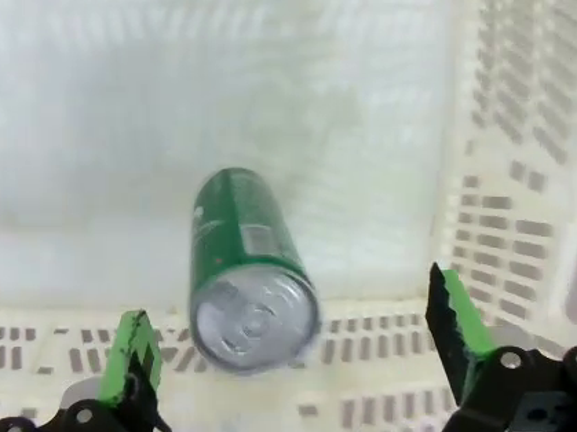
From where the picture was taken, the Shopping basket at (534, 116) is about 0.219 m away.
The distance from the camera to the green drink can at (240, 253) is 0.192 m.
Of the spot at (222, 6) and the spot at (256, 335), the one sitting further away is the spot at (222, 6).
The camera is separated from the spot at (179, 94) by 0.276 m.
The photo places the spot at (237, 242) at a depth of 0.201 m.
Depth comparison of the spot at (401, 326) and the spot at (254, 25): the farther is the spot at (401, 326).
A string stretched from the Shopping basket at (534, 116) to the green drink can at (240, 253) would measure 0.155 m.
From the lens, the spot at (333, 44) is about 0.277 m away.
